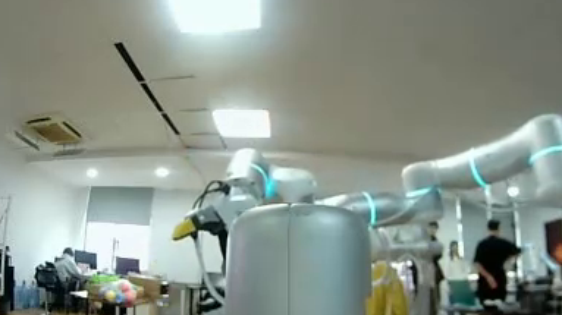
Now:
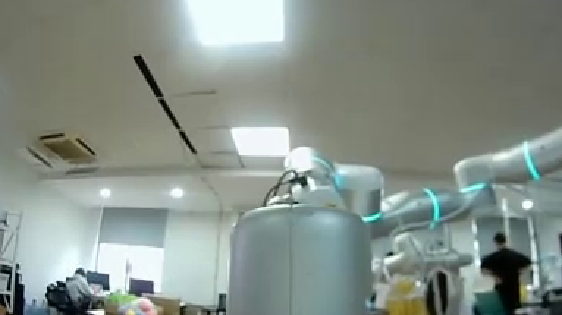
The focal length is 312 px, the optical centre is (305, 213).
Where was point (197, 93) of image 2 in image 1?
[178, 77]
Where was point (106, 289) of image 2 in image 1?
[93, 268]
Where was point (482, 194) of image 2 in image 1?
[426, 198]
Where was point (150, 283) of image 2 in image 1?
[136, 261]
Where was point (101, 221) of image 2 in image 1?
[89, 201]
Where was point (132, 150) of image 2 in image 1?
[117, 131]
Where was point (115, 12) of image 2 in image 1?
[95, 2]
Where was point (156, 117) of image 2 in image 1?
[139, 101]
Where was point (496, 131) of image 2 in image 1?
[479, 119]
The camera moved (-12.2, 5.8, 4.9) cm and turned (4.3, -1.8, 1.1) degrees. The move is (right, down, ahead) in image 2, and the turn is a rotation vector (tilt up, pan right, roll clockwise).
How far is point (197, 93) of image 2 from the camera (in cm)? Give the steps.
In image 1: (178, 77)
Lens distortion: too large to triangulate
Depth ≈ 251.1 cm
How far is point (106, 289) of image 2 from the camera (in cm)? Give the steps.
In image 1: (93, 268)
Lens distortion: too large to triangulate
Depth ≈ 448.9 cm
